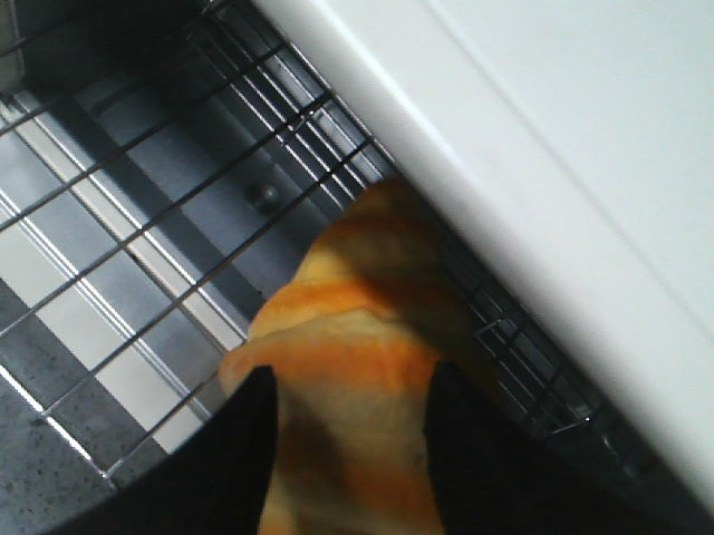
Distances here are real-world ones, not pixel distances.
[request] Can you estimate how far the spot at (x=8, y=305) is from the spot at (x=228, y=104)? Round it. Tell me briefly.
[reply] Approximately 12 centimeters.
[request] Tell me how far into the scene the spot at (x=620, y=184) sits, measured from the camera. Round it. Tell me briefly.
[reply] That's 7 centimeters.
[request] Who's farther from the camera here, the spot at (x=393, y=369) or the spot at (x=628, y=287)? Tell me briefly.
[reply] My answer is the spot at (x=393, y=369).
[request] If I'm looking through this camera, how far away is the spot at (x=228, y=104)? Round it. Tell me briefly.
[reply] The depth is 23 centimeters.
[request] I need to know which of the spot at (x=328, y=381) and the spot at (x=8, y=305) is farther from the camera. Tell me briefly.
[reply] The spot at (x=8, y=305), it's more distant.
